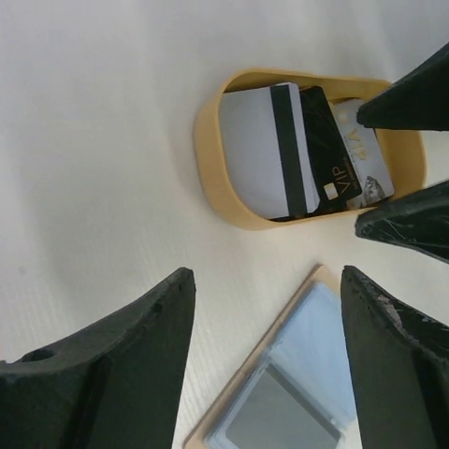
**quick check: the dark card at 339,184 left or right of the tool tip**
right

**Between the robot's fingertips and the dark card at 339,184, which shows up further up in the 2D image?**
the dark card at 339,184

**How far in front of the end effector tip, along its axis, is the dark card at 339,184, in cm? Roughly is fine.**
13 centimetres

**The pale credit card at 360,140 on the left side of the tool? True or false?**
false

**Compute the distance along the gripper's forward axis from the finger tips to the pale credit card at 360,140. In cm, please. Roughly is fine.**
19 centimetres

